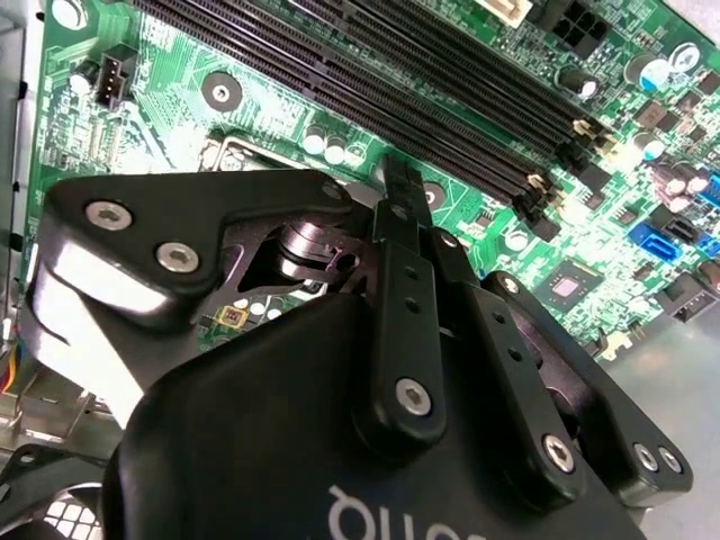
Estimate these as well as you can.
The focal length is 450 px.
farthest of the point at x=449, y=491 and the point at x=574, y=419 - the point at x=574, y=419
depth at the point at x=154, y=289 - 0.069m
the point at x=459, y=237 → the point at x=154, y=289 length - 0.121m
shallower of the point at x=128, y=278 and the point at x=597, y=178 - the point at x=128, y=278
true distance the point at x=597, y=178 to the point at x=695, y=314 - 0.090m
